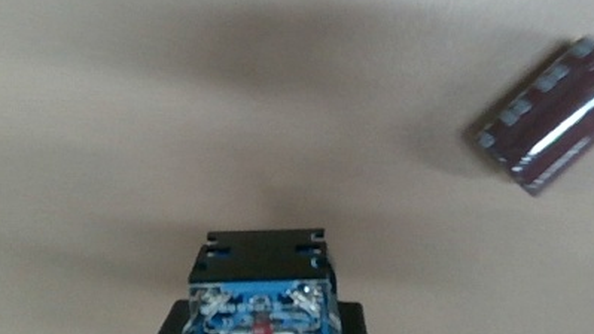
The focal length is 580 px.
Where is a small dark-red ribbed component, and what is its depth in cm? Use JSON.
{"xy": [560, 114], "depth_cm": 18.9}
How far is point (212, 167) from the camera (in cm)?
21.9
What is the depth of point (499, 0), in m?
0.203
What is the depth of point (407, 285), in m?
0.231
